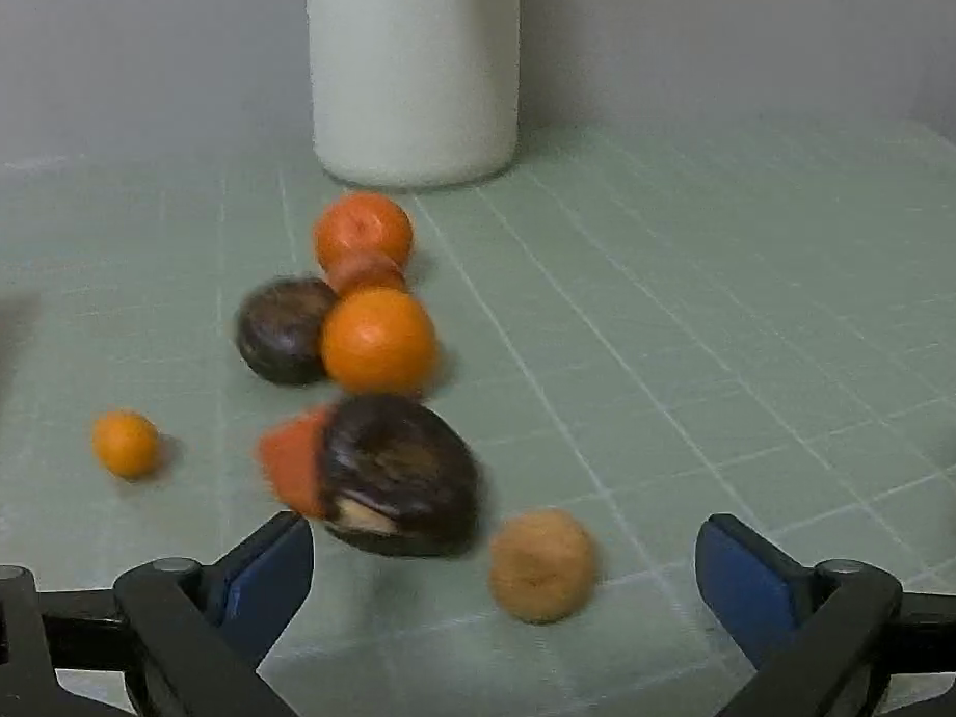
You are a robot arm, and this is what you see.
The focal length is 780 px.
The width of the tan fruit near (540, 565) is 2.6 cm.
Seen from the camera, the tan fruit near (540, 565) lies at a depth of 16.8 cm.
